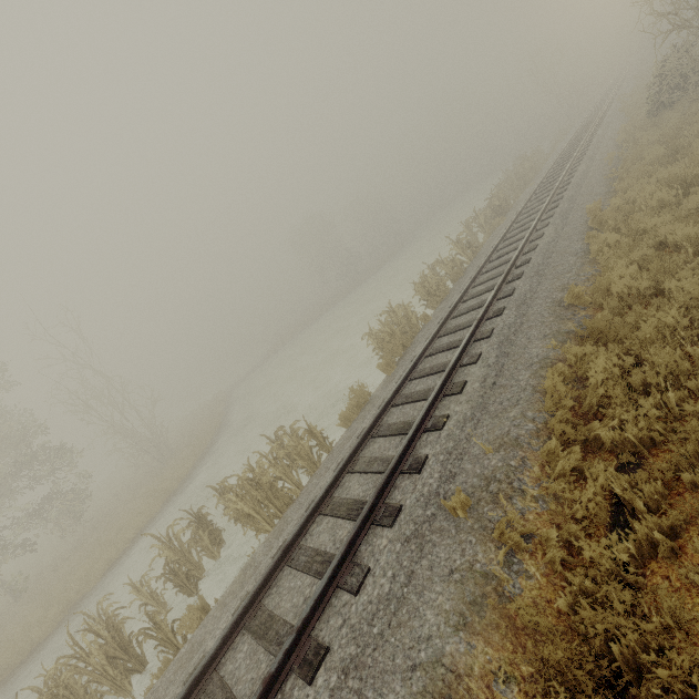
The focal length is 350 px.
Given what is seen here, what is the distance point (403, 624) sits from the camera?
4054mm

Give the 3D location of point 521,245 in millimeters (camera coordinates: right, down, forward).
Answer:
(5714, -3464, 11819)

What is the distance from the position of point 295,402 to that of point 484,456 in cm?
1445

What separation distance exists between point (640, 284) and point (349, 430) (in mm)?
7109

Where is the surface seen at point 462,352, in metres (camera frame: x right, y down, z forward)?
(2.62, 0.08, 8.22)

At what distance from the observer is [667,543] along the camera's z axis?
3419 millimetres

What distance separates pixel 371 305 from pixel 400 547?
25.9m

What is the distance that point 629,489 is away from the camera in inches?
158

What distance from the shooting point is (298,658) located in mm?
4307

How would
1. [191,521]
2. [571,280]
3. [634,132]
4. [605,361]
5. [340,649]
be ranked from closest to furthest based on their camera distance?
1. [340,649]
2. [605,361]
3. [571,280]
4. [191,521]
5. [634,132]

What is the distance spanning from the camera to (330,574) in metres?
4.91

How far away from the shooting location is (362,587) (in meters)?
4.66

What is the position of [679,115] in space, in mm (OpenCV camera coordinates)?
(13750, -9734, 14817)

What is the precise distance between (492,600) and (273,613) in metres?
3.34

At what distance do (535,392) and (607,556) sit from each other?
2841 millimetres

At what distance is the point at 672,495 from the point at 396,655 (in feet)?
11.4

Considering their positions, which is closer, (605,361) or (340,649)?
(340,649)

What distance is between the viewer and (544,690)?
290 cm

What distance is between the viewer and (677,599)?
10.5 feet

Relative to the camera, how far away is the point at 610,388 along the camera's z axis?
494cm

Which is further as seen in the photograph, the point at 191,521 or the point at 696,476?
the point at 191,521

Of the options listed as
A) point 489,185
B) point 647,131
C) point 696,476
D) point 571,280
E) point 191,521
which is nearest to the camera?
point 696,476

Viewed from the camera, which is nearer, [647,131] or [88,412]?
[647,131]
